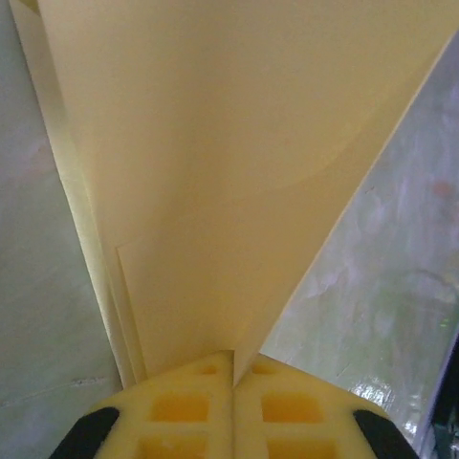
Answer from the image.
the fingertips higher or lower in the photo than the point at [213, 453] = Higher.
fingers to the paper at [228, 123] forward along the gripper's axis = 2.7 cm.
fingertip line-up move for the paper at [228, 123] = Left 0.2 cm / up 5.0 cm.
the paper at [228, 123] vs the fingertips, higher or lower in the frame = Higher.
